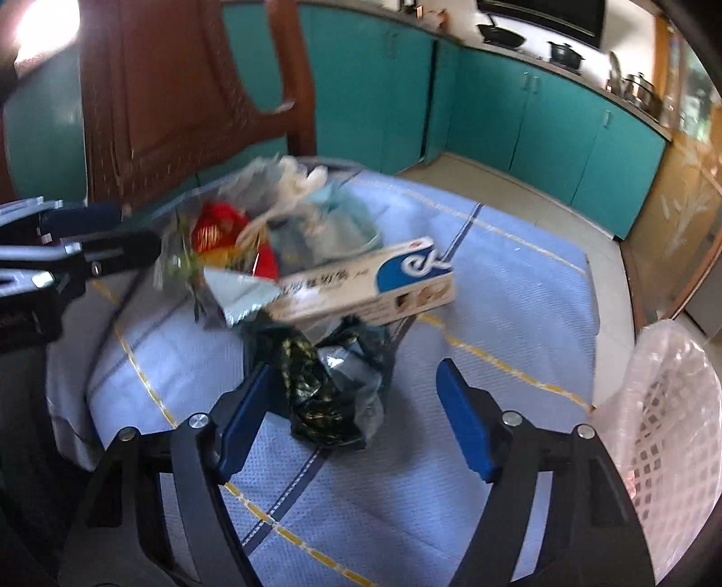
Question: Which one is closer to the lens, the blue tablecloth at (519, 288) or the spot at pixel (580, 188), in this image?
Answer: The blue tablecloth at (519, 288).

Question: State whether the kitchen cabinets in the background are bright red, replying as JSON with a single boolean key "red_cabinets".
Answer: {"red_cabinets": false}

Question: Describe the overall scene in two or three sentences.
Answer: A gripper with dark jaws and blue tips reaches over a surface covered in blue fabric with yellow lines, where crumpled wrappers, plastic bags and a printed carton are gathered. A white perforated basket stands to the right, and a carved wooden chair back rises on the left. Teal kitchen cabinets with cookware on the counter fill the background.

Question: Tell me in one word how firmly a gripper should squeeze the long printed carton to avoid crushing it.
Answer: Gently

